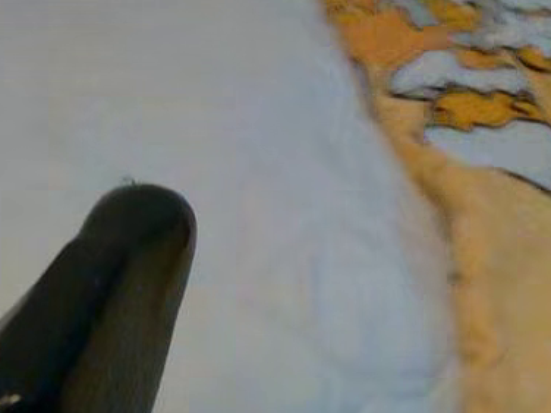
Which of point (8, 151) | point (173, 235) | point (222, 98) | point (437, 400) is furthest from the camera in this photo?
point (222, 98)

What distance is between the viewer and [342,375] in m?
0.298

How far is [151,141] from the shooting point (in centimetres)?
44.5

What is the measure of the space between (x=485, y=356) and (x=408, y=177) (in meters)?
0.159

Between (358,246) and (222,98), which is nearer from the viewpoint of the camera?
(358,246)

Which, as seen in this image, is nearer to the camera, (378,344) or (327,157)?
(378,344)

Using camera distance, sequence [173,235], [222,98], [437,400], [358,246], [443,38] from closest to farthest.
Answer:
1. [173,235]
2. [437,400]
3. [358,246]
4. [222,98]
5. [443,38]

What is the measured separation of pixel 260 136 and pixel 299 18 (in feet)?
0.879

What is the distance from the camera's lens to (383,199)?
0.401 m

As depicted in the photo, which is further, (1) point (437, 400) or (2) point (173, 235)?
(1) point (437, 400)

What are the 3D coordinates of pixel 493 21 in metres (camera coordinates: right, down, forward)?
(0.262, -0.223, 0.682)

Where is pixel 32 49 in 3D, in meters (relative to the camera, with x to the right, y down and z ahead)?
(-0.220, -0.144, 0.556)

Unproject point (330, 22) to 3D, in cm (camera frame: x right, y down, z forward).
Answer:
(6.3, -21.0, 66.4)

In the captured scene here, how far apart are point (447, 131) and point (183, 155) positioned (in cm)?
20.3

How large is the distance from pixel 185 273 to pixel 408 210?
308 mm

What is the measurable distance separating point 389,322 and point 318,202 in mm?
105

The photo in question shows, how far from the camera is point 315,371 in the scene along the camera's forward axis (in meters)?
0.299

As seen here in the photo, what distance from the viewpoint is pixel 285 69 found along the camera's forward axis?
1.831 feet

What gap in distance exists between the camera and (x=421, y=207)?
1.301 feet

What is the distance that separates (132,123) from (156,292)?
39.3cm

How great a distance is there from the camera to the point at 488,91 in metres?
0.516

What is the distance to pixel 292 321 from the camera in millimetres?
318

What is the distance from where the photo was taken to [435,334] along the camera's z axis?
31.7cm
